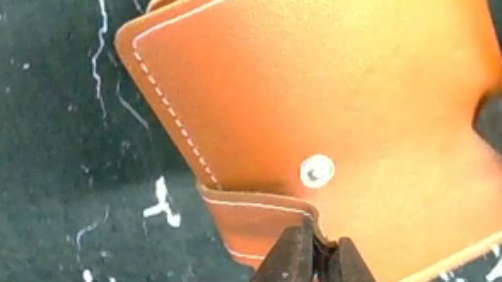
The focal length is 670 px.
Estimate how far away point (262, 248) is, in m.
0.166
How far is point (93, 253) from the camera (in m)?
0.180
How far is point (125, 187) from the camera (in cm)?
17.2
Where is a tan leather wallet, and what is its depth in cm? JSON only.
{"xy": [316, 74], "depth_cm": 14.9}
